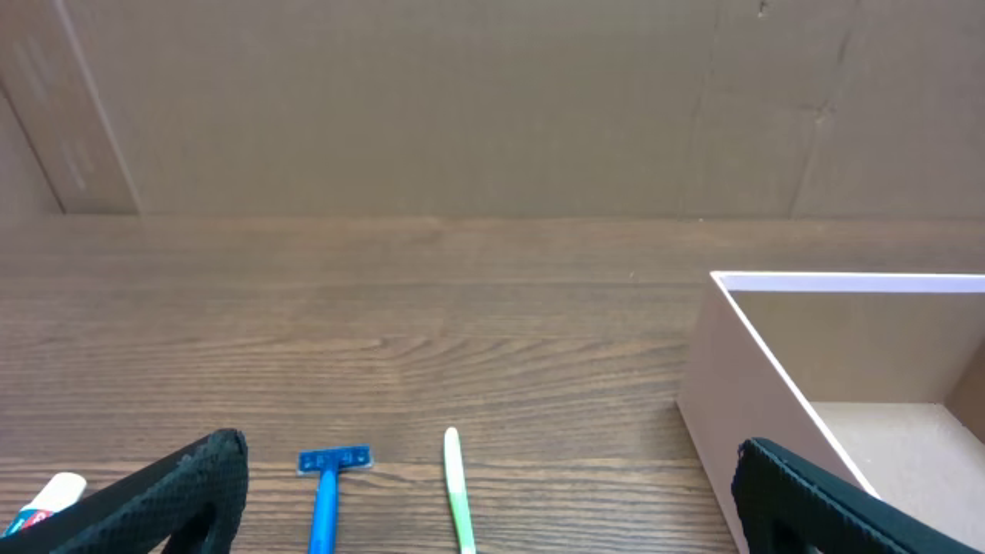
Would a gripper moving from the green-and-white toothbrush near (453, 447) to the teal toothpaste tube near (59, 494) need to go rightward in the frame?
No

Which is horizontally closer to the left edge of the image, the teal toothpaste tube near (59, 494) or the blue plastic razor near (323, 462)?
The teal toothpaste tube

